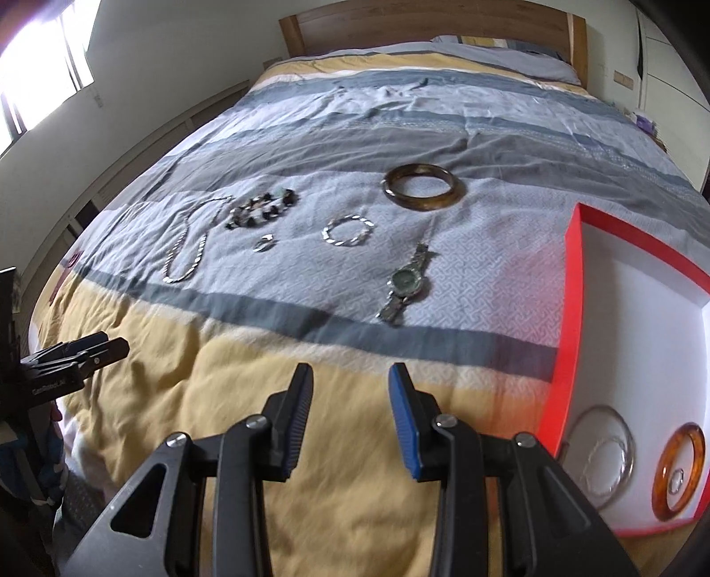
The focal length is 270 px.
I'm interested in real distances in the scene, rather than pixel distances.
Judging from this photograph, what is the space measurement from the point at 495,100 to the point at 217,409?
72.4 centimetres

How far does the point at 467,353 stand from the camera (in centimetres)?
14.3

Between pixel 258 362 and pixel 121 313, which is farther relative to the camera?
pixel 121 313

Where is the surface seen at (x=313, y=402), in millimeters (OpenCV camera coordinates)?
(-21, 58, 144)

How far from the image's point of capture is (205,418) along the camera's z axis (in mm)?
144

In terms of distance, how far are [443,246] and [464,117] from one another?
350 millimetres

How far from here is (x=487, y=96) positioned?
45.9 centimetres

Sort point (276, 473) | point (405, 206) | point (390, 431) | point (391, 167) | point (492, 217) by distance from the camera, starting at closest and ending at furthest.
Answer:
point (276, 473), point (390, 431), point (492, 217), point (405, 206), point (391, 167)

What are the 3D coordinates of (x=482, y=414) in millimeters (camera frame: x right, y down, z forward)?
(68, 60, 121)

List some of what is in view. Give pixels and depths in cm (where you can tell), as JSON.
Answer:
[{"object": "striped bedspread", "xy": [355, 147], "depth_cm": 32.8}, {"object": "red tray", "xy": [573, 284], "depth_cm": 12.3}, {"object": "window", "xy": [45, 58]}]

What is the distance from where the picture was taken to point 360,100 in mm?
507

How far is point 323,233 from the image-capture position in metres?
0.23

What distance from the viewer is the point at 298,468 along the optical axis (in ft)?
0.40

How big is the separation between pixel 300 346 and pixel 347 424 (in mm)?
58

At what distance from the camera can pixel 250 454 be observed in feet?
0.20

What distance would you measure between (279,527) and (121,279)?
359 mm

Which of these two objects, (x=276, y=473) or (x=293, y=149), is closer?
(x=276, y=473)

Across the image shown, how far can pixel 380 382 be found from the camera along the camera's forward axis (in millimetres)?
145
